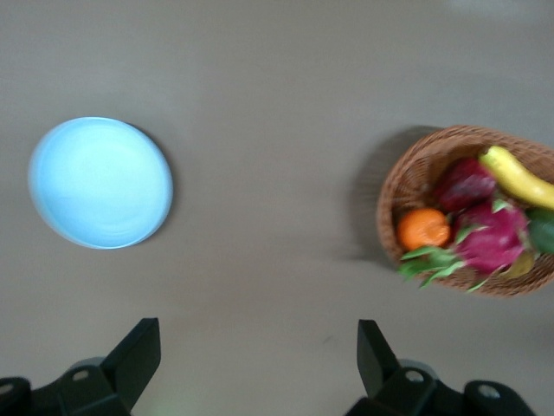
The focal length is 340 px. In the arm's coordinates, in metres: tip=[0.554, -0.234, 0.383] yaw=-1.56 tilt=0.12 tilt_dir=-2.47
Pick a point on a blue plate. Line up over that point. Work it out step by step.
Blue plate: at (100, 186)
Where the gripper would land: (255, 207)
Gap right in the image ≈ -0.237 m
Gap up in the image ≈ 0.041 m
Image right, in the arm's axes = (cos(yaw), sin(yaw)) = (cos(-1.56), sin(-1.56)) = (0.011, -1.000)
Image up, in the arm's axes = (-sin(yaw), cos(yaw)) = (1.000, 0.011)
Move = gap right × image right + gap up × image up = -0.237 × (0.011, -1.000) + 0.041 × (1.000, 0.011) = (0.038, 0.237) m
New position = tip + move = (0.554, -0.234) + (0.038, 0.237) = (0.592, 0.003) m
Length of the move = √(0.038² + 0.237²) = 0.240 m
Already lined up (within 0.02 m)? 0.240 ≥ 0.02, so no
